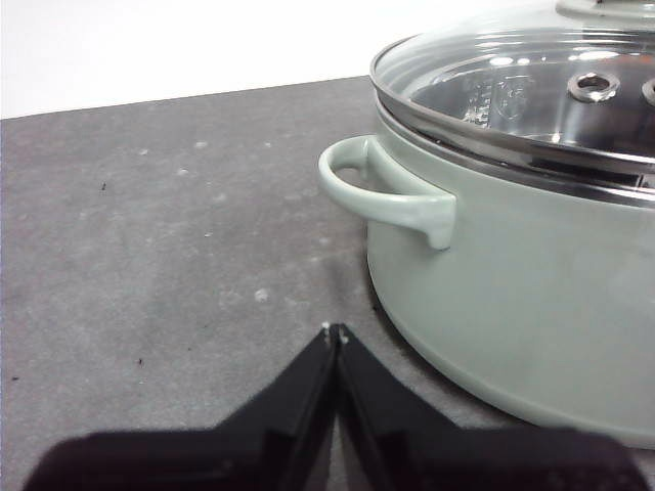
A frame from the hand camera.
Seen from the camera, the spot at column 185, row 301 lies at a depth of 12.8 inches.
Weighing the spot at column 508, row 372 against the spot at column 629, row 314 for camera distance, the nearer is the spot at column 629, row 314.
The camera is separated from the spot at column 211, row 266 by 14.0 inches.
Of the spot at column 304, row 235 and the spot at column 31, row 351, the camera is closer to the spot at column 31, row 351.
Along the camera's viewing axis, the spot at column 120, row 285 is 13.5 inches out.
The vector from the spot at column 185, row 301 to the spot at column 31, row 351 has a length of 3.8 inches.
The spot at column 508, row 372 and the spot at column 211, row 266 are 9.1 inches apart.
